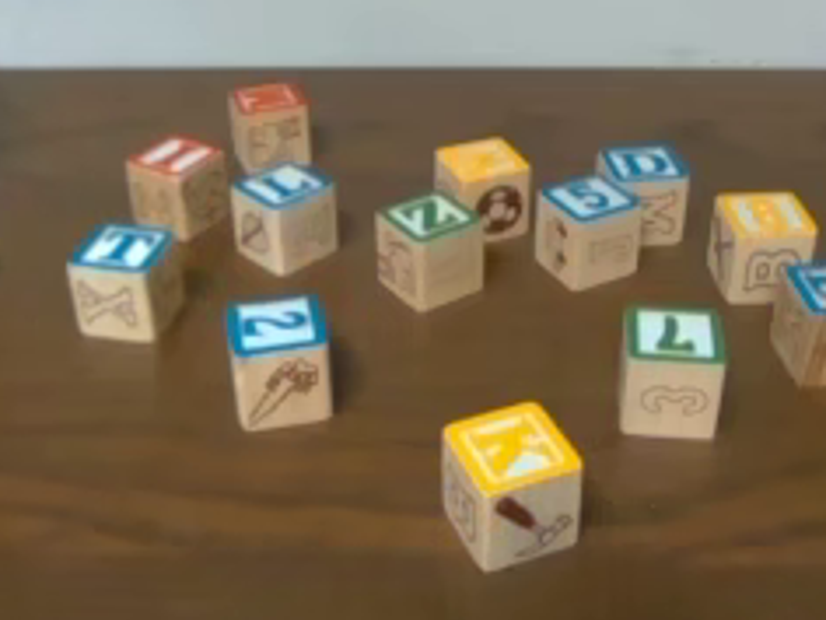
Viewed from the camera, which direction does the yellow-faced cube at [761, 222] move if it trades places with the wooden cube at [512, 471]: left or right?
Left.

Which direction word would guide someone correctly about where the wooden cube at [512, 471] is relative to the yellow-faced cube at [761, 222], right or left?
Left.

